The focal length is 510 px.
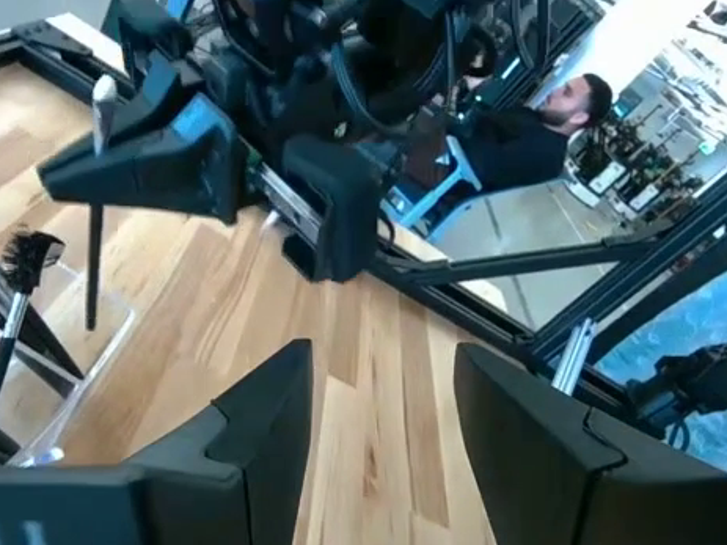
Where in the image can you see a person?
[556, 109]

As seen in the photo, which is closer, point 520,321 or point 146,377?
point 146,377

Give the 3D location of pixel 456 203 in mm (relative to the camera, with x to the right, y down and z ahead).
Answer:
(389, -291, 2168)

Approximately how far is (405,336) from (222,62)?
1.360 feet

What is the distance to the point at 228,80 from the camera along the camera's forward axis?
230 millimetres

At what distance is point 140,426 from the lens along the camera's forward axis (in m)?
0.32

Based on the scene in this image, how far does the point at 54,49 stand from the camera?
53.4cm

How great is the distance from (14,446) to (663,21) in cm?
505.2

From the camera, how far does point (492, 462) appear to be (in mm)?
87

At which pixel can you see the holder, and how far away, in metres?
[32,329], 0.244 metres

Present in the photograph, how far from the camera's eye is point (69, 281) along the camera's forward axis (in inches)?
14.45

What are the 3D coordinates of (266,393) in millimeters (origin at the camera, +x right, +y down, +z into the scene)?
(-15, 18, 77)

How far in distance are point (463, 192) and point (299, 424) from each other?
83.91 inches

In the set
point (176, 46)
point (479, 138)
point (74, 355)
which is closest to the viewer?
point (176, 46)

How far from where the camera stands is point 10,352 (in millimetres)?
225

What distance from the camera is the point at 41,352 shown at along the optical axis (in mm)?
251

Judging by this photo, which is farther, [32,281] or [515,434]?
[32,281]

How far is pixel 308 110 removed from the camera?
23.9 centimetres
